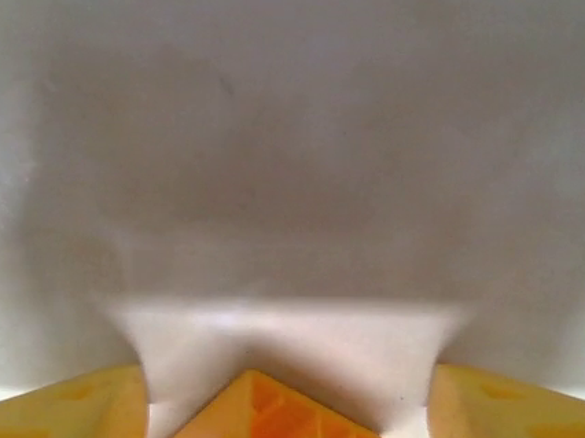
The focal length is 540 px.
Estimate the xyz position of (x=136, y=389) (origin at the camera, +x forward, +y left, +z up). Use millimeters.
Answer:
(88, 25, -27)

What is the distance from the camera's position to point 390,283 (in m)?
0.083

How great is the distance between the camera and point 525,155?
0.070 metres

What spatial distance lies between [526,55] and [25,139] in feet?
0.207

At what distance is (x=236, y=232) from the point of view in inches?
3.04

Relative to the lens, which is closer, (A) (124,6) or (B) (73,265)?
(A) (124,6)

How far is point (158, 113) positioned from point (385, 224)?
1.35 inches

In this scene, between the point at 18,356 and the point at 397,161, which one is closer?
the point at 397,161

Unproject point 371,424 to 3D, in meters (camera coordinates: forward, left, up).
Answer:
(0.102, -0.015, -0.038)

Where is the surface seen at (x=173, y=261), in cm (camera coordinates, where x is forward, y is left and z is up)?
(8.0, 1.8, -0.6)

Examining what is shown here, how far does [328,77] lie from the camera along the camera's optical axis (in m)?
0.064

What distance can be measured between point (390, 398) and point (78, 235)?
0.060 meters

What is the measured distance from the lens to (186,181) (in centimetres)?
7.2

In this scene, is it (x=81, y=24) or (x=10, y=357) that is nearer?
(x=81, y=24)

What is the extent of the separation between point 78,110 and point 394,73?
0.039 m

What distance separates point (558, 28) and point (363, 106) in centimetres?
2.4

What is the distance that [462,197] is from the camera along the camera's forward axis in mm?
74

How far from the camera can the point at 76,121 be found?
67 mm

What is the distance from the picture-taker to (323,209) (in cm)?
7.5

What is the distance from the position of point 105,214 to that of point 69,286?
0.015 meters

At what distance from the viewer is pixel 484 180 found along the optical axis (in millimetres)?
72
